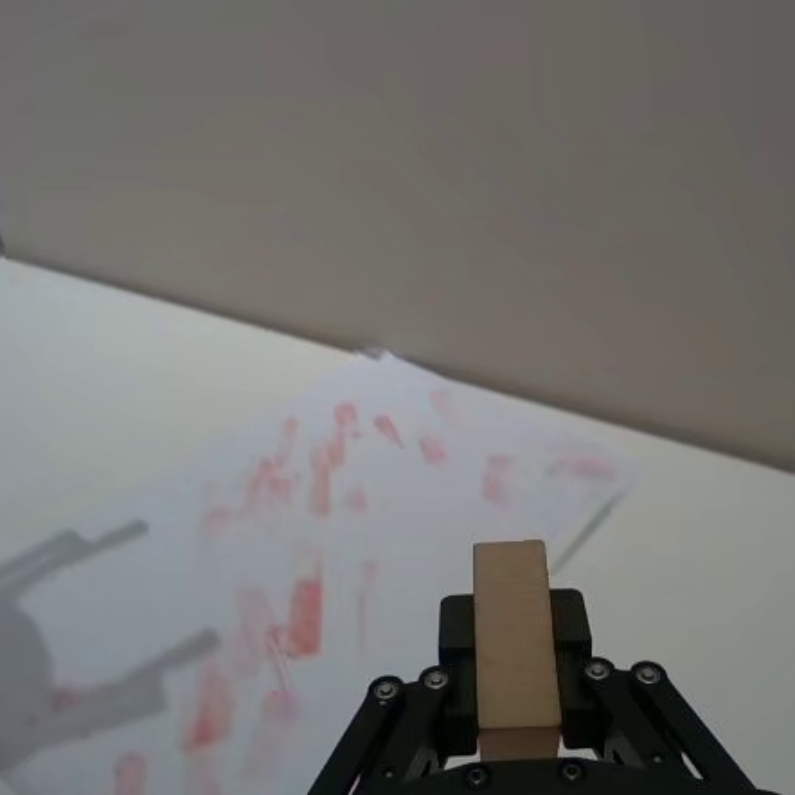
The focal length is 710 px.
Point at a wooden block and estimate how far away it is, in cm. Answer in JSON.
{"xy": [520, 709], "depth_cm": 14.2}
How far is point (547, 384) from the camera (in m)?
0.440
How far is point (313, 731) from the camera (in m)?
0.266
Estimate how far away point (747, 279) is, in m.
0.350
